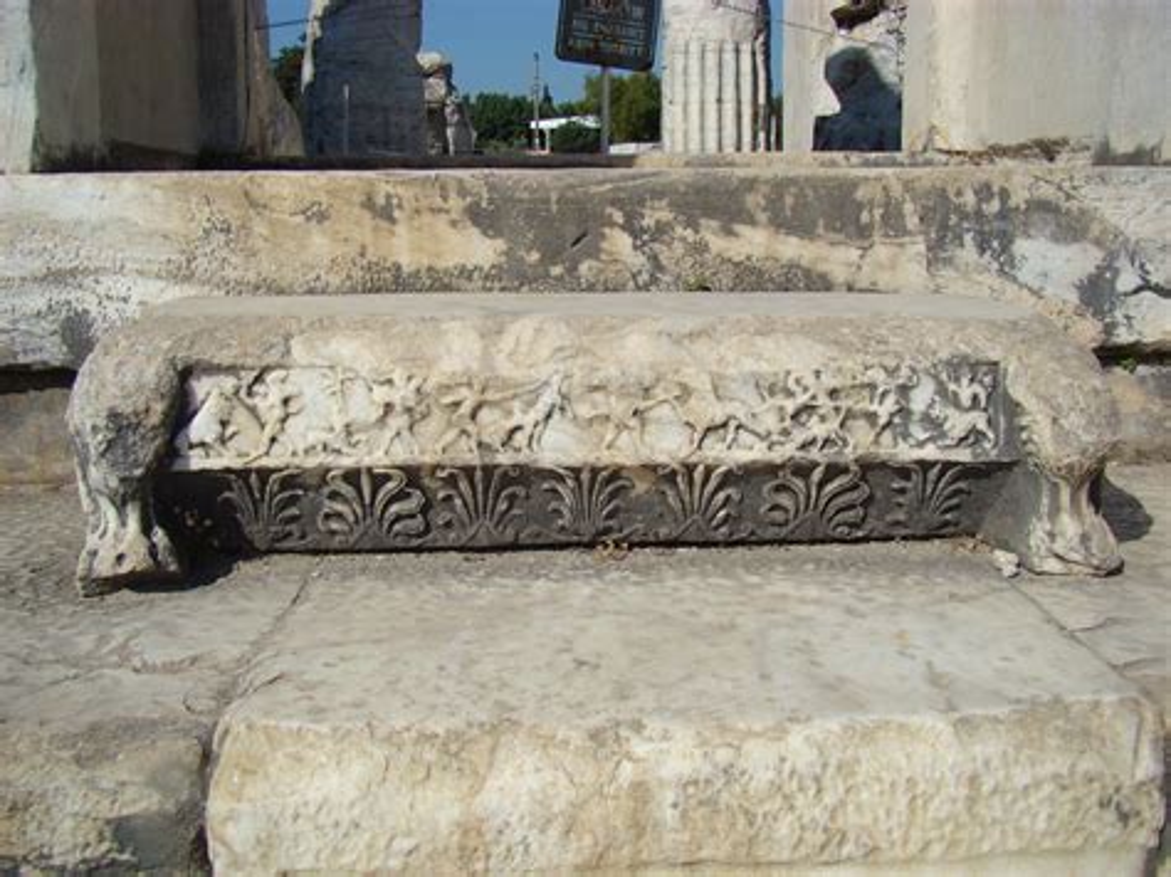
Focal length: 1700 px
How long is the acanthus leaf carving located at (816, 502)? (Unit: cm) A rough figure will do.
About 17cm.
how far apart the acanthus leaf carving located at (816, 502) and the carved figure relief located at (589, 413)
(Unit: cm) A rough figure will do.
About 41cm.
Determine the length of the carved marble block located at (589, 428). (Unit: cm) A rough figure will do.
About 167cm.
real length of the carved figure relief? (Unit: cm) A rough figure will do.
About 133cm.
